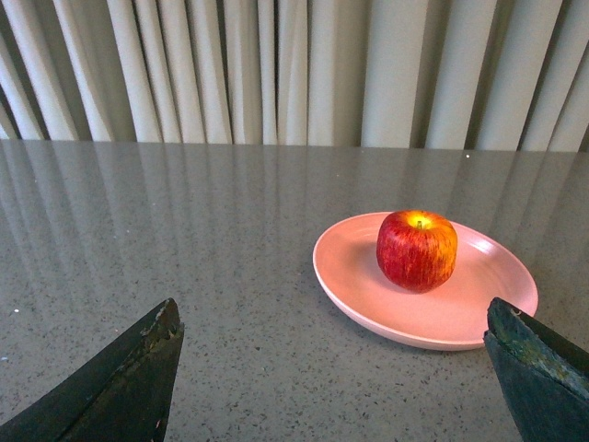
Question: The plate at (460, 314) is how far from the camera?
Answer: 31.4 centimetres

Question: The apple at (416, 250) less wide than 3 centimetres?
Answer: no

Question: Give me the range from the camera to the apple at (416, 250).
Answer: 30.2 centimetres

